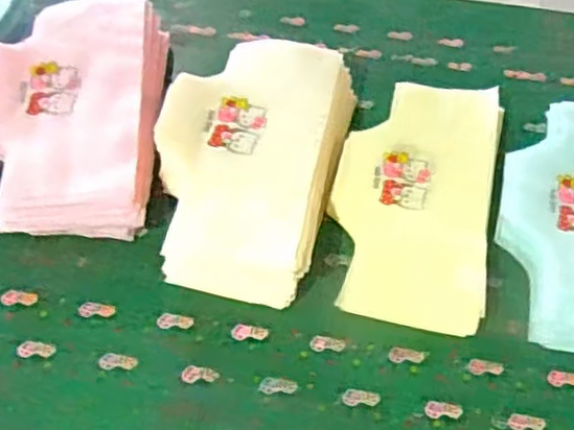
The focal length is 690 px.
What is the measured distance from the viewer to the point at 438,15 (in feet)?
3.38

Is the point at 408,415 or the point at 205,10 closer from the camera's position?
the point at 408,415

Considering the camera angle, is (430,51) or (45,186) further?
(430,51)

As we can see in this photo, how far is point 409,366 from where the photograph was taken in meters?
0.65

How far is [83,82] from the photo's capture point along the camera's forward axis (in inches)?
32.44

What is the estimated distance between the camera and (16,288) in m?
0.72

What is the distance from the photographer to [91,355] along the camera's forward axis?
2.215ft

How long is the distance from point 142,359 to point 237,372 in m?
0.09

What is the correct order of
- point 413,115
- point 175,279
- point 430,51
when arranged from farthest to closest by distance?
point 430,51, point 413,115, point 175,279

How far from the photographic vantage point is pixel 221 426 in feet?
2.03

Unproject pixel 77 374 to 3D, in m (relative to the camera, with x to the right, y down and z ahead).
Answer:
(-0.191, 0.148, 0.660)

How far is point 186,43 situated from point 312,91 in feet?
0.87

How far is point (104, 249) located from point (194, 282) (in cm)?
11.5

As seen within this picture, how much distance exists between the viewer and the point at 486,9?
3.393 ft

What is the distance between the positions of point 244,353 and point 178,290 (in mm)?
97

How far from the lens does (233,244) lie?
0.69 meters

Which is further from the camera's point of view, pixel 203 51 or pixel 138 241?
pixel 203 51

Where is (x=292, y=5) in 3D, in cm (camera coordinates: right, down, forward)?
(1.1, -31.1, 104.2)

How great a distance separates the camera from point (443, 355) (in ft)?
2.16

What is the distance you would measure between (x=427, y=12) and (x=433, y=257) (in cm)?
47.9

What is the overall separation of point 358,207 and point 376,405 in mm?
220

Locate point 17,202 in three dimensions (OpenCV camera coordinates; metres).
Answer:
(-0.271, -0.012, 0.736)

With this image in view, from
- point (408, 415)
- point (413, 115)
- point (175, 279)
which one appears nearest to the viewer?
point (408, 415)
